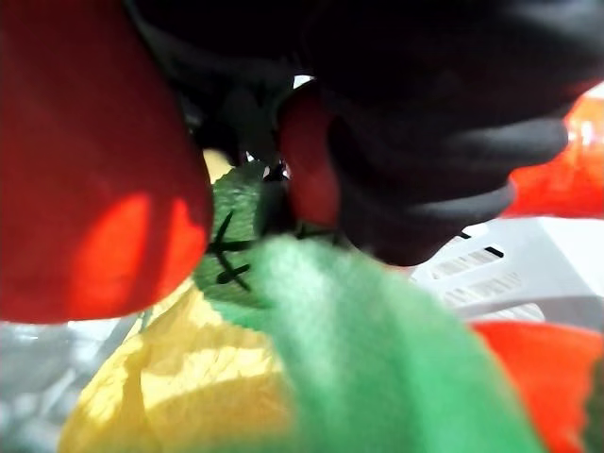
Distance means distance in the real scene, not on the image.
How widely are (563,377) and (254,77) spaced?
0.445 feet

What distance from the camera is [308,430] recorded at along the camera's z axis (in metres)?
0.09

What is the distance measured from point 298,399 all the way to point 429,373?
0.135ft

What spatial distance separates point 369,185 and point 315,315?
0.05 m

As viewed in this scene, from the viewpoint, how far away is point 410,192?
63mm

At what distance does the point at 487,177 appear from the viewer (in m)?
0.06

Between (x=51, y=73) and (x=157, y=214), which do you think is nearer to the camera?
(x=51, y=73)

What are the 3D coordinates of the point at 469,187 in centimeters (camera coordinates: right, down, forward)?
(3.5, -1.1, 6.3)

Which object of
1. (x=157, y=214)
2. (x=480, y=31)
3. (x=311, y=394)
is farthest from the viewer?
(x=311, y=394)

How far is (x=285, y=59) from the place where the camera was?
0.06 meters

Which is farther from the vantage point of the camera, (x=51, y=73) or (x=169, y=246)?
(x=169, y=246)

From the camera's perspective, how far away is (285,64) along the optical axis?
0.07 m

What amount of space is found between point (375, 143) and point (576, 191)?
73 millimetres

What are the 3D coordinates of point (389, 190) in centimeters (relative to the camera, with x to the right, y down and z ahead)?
(1.8, -1.0, 6.4)

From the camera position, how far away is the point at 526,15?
37 mm

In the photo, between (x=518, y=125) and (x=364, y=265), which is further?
(x=364, y=265)

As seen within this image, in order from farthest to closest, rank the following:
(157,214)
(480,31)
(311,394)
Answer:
(311,394) → (157,214) → (480,31)

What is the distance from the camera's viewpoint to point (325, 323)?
3.51 inches

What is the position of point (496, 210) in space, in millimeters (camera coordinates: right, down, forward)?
(44, -6, 68)

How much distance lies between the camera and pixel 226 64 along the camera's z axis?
0.07 m

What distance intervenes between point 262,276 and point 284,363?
2.8 centimetres

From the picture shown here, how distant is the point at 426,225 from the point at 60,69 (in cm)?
7.3

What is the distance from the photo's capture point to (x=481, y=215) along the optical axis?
0.07m
